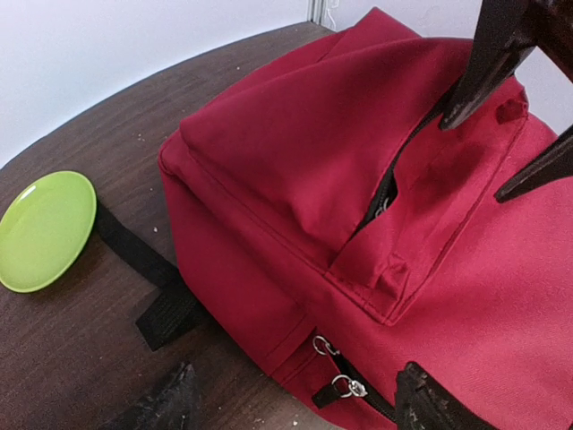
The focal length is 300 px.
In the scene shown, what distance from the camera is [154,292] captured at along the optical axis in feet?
0.79

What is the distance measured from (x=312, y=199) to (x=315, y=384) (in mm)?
112

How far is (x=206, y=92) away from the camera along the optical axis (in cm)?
39.8

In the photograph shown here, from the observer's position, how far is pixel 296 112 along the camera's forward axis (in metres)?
0.15

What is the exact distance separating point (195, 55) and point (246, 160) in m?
0.46

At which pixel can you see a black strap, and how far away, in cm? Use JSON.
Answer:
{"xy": [148, 278], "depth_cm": 24.4}

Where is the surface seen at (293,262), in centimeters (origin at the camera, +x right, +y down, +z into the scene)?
(0.0, 2.0, 15.3)

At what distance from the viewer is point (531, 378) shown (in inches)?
4.51

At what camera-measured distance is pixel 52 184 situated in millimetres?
279

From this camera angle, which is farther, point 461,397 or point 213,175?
point 213,175

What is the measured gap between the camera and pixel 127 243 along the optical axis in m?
0.26

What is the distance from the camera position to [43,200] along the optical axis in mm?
272

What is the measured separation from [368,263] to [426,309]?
0.147 feet

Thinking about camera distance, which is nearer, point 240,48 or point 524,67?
point 524,67

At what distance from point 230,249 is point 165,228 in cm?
11.7

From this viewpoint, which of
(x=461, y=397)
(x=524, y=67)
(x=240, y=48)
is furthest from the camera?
(x=240, y=48)

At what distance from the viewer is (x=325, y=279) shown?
0.473 ft

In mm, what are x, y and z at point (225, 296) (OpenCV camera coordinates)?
(-46, 48, 193)
